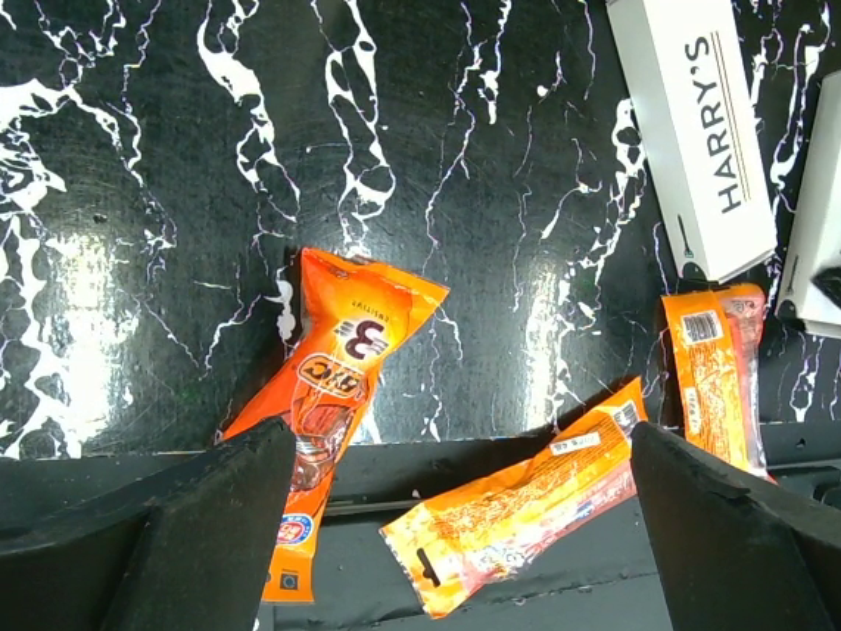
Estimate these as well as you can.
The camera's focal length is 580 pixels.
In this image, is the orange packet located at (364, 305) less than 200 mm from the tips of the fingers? Yes
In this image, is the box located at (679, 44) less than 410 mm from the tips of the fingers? Yes
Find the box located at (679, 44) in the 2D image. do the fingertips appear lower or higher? Lower
